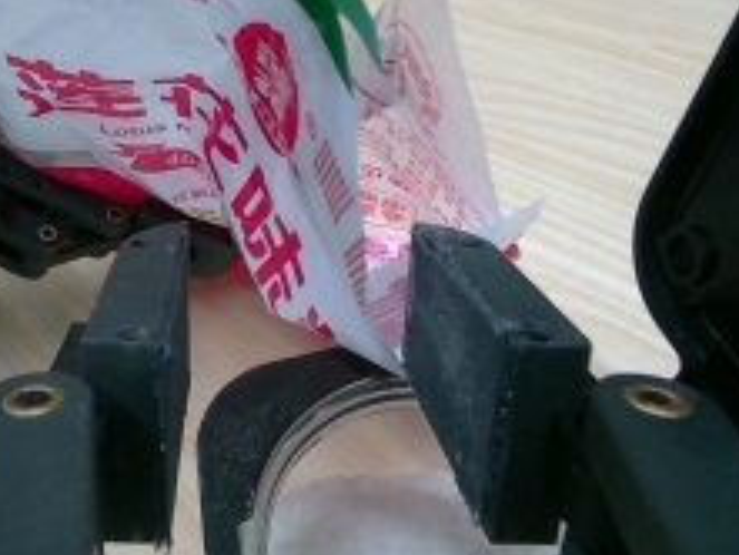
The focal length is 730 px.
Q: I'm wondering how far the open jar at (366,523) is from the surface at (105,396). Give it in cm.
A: 9.6 cm
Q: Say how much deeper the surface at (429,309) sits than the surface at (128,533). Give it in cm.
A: 2.4 cm
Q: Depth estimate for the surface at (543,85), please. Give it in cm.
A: 34.7 cm
